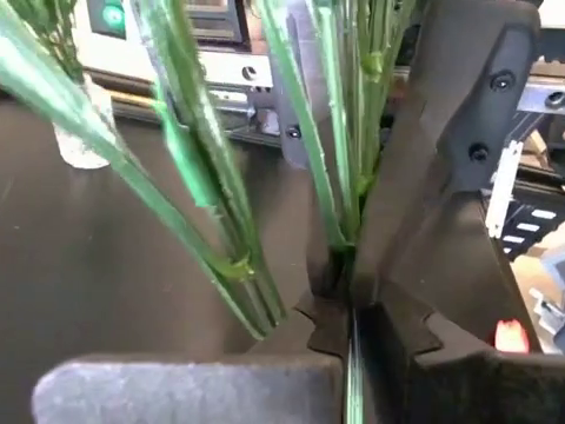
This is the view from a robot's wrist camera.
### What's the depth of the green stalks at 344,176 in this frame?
3.5 inches

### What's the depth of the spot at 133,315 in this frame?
15.4 inches

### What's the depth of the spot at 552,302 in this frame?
37.7 inches

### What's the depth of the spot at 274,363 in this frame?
1.4 inches

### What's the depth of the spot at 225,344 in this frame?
15.5 inches

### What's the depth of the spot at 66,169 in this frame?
18.9 inches

